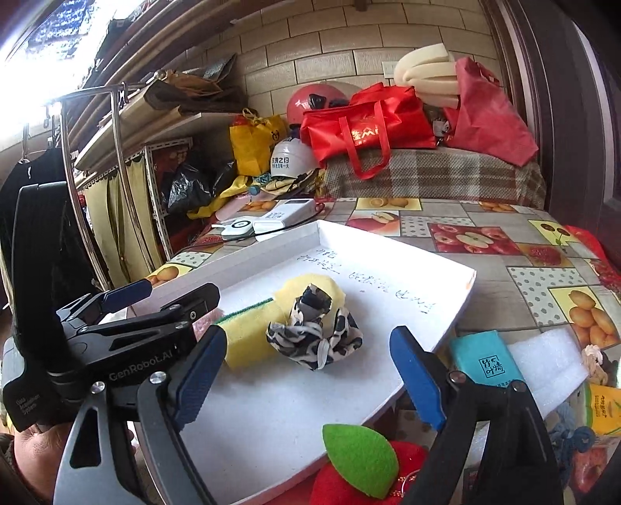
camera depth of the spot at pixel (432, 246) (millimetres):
334
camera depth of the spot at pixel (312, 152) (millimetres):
820
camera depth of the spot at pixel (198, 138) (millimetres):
1056
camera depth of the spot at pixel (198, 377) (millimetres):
80
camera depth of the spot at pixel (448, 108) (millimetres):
581
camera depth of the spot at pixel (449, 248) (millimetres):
320
